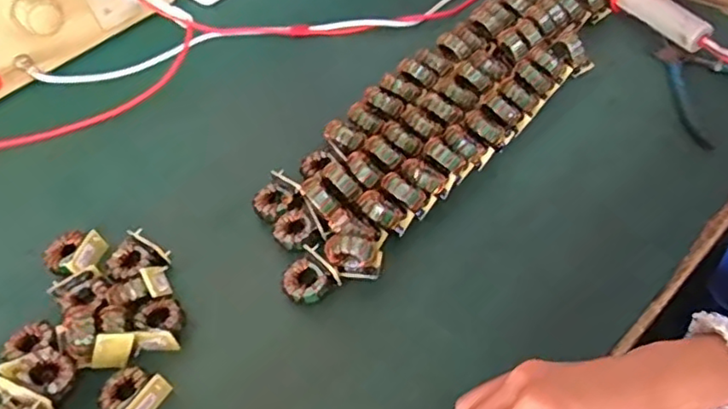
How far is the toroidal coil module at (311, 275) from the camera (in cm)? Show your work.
Edge pixels: (327, 262), (289, 299)
True size ≈ 3.9 cm
Apparent size = √((327 − 289)² + (299 − 262)²) = 53 px
Focal length ≈ 620 px
Depth = focal length × true size / apparent size = 620 × 3.9 / 53 = 45.6 cm
